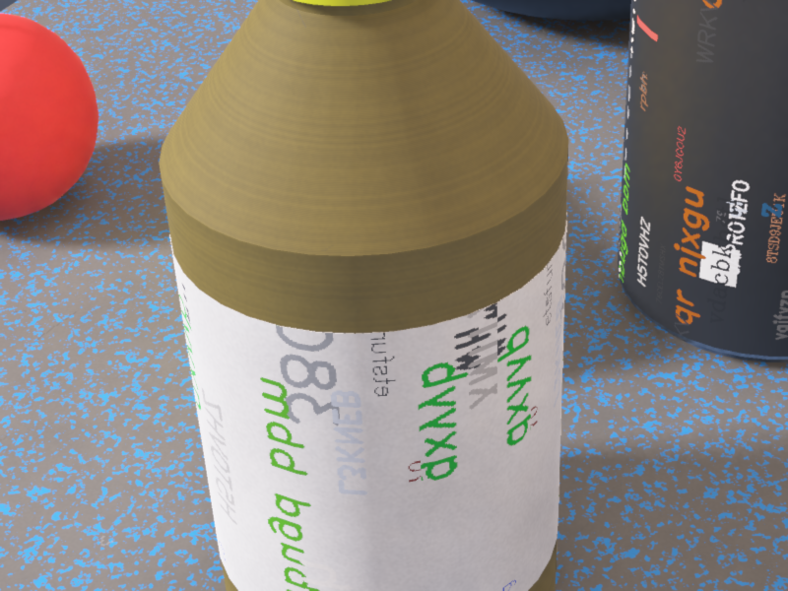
the surface at [317, 506] depth: 25.3 centimeters
camera proximity the surface at [567, 497] vs the surface at [391, 170]: The surface at [391, 170]
the surface at [585, 501] range from camera: 32.2 centimeters
straight-line distance the surface at [719, 174] to the surface at [335, 48]: 13.6 centimeters
the surface at [335, 48] distance from viewpoint: 22.2 centimeters
distance between the surface at [568, 542] and the surface at [391, 170]: 12.1 centimeters
range the surface at [317, 506] to the surface at [585, 501]: 8.9 centimeters
the surface at [719, 174] z-depth: 33.0 centimeters
